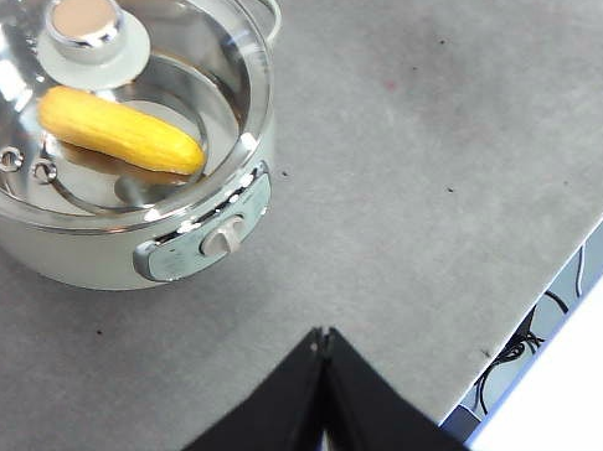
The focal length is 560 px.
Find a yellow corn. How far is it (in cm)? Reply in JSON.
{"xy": [119, 129], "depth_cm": 43.4}
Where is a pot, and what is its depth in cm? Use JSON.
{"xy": [91, 252], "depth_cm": 38.1}
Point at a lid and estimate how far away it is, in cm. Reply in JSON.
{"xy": [98, 41], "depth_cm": 34.5}
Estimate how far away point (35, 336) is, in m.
0.463
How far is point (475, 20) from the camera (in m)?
0.663
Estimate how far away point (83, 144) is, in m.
0.448
